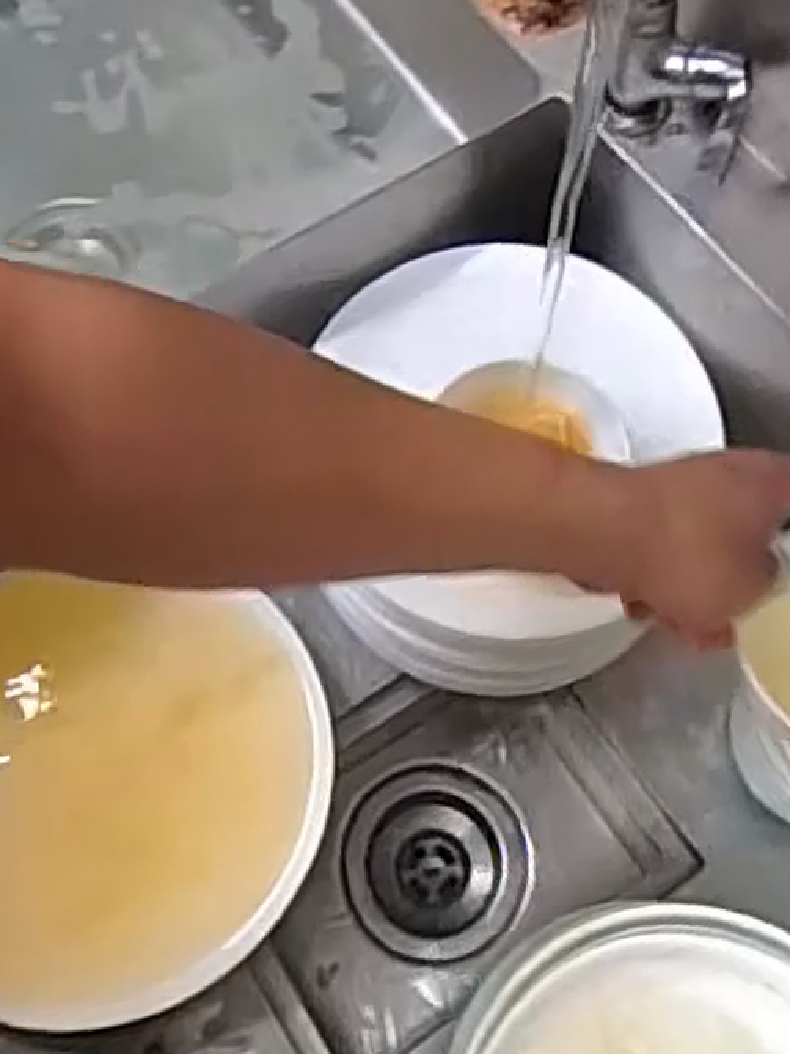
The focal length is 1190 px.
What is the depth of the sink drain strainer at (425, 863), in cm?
76.7
